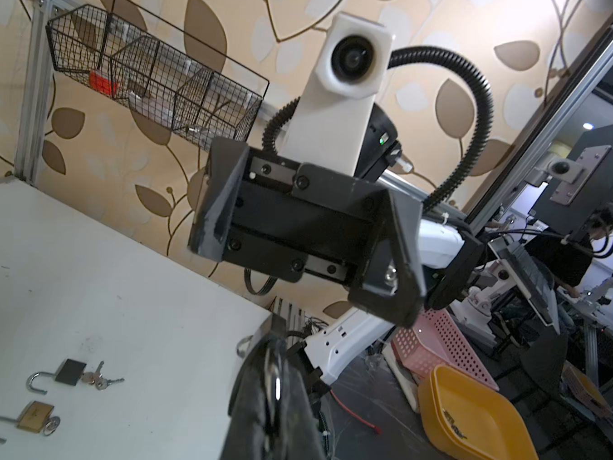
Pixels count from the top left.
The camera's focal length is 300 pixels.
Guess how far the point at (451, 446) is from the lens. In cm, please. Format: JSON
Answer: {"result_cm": 68.4}
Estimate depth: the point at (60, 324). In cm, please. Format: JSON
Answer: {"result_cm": 47.2}
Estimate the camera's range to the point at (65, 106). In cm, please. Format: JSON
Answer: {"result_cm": 66.9}
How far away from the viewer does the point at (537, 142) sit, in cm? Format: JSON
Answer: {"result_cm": 64.6}
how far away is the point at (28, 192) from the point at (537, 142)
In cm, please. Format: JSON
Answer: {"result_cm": 111.9}
